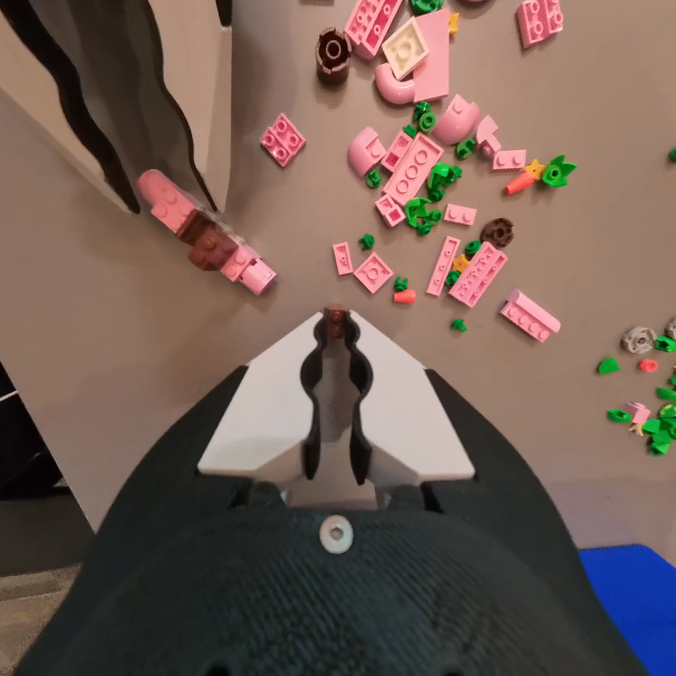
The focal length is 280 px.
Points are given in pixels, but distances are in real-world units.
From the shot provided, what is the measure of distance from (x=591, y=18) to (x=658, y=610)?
32.9cm

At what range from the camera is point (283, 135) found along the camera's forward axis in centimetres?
14.1

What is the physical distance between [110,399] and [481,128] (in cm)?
25.8

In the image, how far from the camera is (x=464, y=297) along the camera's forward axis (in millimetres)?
159

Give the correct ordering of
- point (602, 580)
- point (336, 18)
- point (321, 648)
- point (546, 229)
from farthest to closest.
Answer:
point (602, 580) > point (546, 229) > point (336, 18) > point (321, 648)

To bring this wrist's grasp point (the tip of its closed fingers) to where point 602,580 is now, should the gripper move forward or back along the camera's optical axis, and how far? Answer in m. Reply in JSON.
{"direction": "forward", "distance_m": 0.043}

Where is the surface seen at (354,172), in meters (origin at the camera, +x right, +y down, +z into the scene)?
(0.009, -0.086, 0.148)

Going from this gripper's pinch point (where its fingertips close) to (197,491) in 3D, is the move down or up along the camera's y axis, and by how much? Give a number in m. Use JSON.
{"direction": "down", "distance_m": 0.047}

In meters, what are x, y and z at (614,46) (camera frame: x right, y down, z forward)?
(0.131, -0.138, 0.135)

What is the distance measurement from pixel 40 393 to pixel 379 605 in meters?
0.23

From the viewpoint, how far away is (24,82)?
0.281 ft

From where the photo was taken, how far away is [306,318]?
0.17 m

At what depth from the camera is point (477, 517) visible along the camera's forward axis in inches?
2.20

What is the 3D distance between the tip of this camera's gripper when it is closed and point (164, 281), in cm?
10.0

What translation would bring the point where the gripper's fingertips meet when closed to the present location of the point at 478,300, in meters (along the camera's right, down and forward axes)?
(0.083, -0.008, 0.014)

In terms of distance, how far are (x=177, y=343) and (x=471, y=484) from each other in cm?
16.8

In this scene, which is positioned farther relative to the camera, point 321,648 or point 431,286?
point 431,286

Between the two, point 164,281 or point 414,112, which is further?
point 164,281

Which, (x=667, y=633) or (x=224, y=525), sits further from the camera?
(x=667, y=633)

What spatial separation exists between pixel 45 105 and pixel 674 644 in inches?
14.91

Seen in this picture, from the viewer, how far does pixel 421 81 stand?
134mm

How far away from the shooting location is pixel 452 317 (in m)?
0.17

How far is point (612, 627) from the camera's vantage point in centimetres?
4.3

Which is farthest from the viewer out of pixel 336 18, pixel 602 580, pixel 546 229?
pixel 602 580

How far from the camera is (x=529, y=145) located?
0.15 metres

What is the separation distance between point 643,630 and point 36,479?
19.36 inches

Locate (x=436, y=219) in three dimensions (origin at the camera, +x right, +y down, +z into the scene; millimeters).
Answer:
(52, -63, 149)
